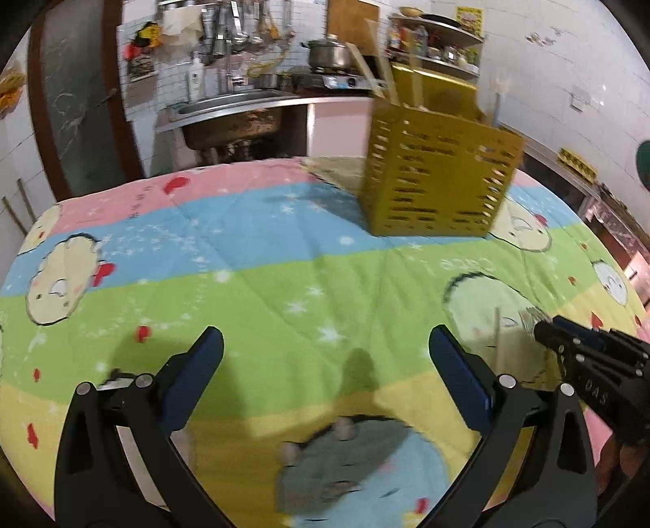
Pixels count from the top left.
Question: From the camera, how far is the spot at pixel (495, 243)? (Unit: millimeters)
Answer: ~248 millimeters

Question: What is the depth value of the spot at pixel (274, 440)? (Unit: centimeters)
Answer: ~11.3 centimeters

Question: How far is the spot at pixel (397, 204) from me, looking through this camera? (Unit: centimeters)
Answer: ~22.4 centimeters

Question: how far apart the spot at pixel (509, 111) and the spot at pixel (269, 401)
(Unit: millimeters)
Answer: ~2146 millimeters

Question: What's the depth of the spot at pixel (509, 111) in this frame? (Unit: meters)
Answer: ~1.241 meters

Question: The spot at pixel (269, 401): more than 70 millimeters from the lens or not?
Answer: yep

